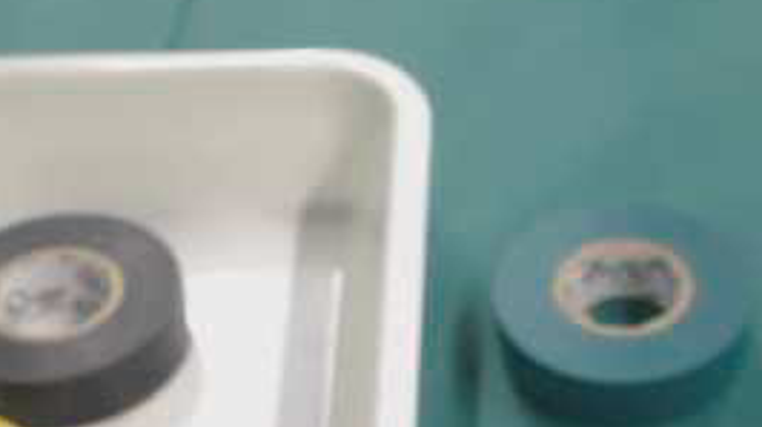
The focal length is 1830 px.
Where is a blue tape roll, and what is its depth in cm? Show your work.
Location: (617, 302)
Edge pixels: (497, 315), (746, 315)
Size in pixels = 746 - 497 = 249 px
Physical size ~ 6.7 cm
Distance from the camera = focal length * physical size / size in pixels = 1830 * 6.7 / 249 = 49.2 cm
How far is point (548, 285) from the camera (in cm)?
49.7
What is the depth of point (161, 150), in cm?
52.9
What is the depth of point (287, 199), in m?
0.54
